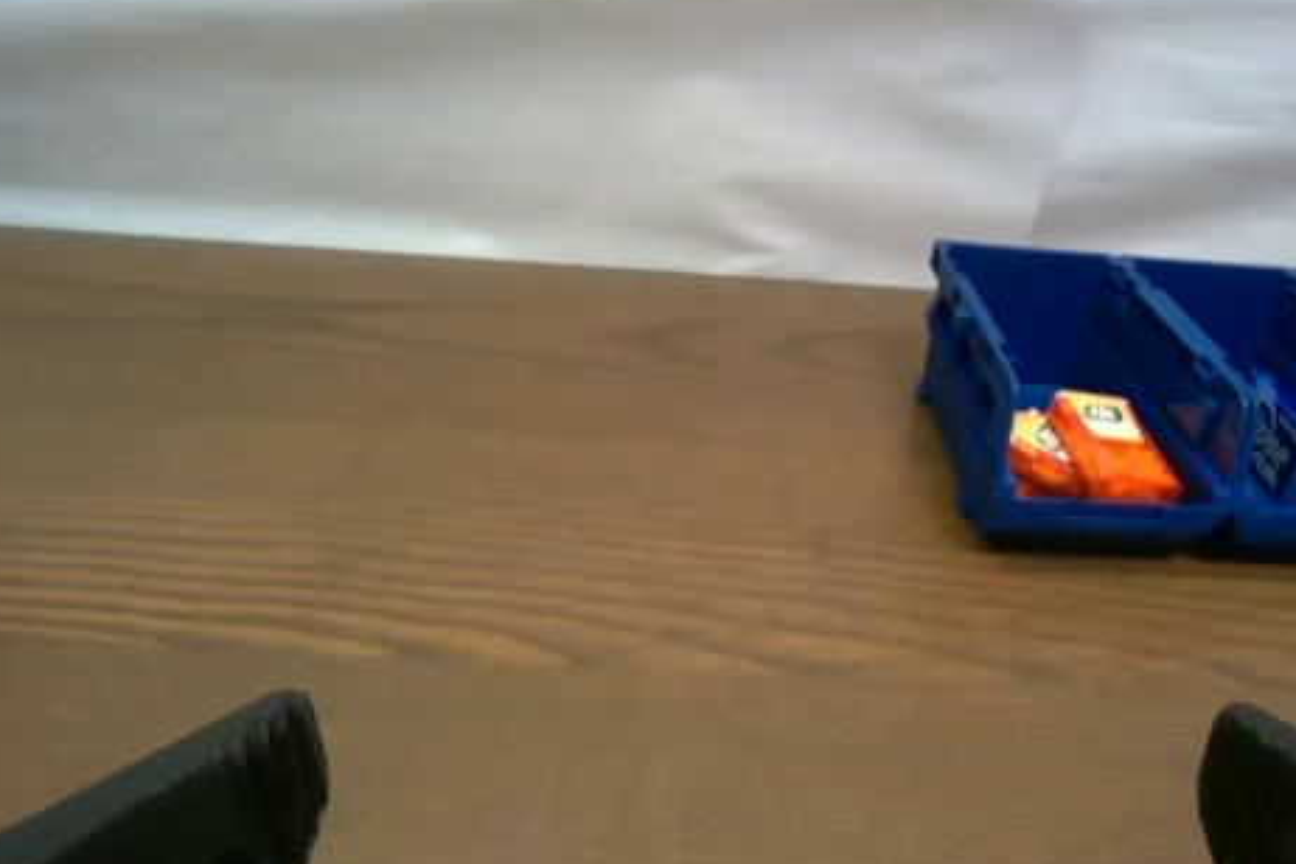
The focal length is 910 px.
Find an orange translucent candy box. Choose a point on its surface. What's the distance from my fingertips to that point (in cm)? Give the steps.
Where the fingertips would meet: at (745, 757), depth ≈ 9.6 cm
Orange translucent candy box: at (1129, 475), depth ≈ 37.7 cm
Ahead = object depth - fingertip depth = 37.7 - 9.6 = 28.1 cm
Right of the fingertips ≈ 16.0 cm
Down from the fingertips ≈ -1.3 cm
Distance = √(ahead² + right² + down²) = √(28.1² + 16.0² + (-1.3)²) = 32.4 cm
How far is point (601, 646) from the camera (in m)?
0.33
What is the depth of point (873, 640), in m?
0.34
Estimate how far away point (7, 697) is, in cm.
28.9
